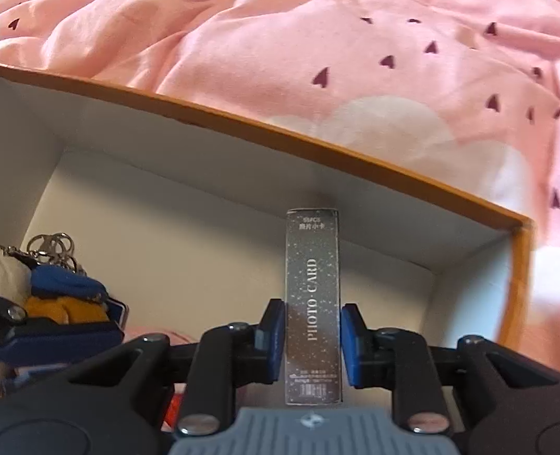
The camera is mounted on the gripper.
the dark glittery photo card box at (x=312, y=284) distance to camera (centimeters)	12.7
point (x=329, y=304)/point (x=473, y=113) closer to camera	point (x=329, y=304)
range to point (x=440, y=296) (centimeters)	19.9
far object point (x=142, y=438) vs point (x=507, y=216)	point (x=507, y=216)
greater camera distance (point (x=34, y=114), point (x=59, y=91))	point (x=34, y=114)
